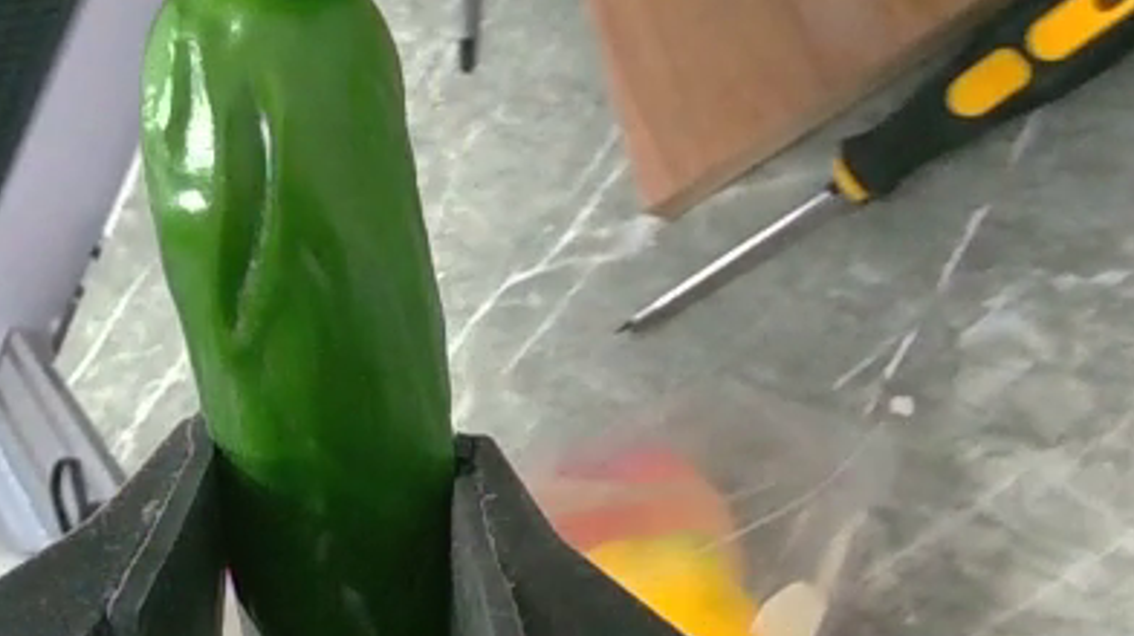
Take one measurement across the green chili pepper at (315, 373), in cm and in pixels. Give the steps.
Real span: about 2.5 cm
Edge pixels: (195, 382), (446, 365)
Span in pixels = sqrt((446 - 195)^2 + (382 - 365)^2) = 252 px
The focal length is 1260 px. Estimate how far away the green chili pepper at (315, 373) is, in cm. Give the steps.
Depth = focal length * real span / span in pixels = 1260 * 2.5 / 252 = 12.5 cm
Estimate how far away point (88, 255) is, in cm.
84.6
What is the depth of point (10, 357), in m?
0.847
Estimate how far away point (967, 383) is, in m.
0.352
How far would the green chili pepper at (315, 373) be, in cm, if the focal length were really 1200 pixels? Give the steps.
Depth = focal length * real span / span in pixels = 1200 * 2.5 / 252 = 11.9 cm
